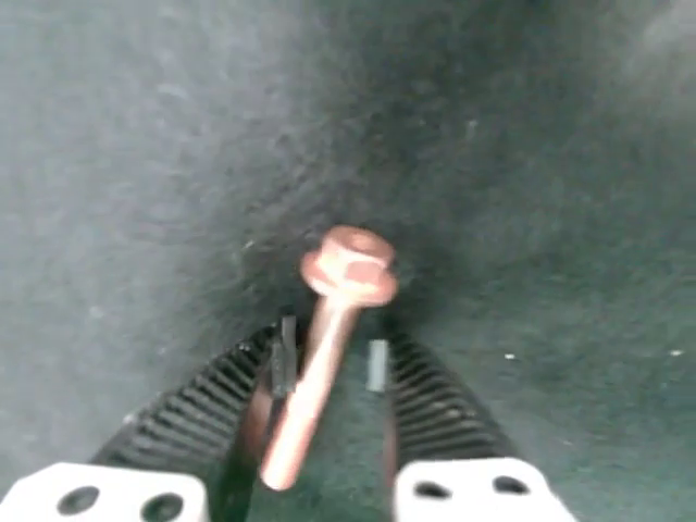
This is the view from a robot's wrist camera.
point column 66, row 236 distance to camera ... 12cm
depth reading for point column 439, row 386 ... 10cm
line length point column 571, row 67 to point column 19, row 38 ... 12cm
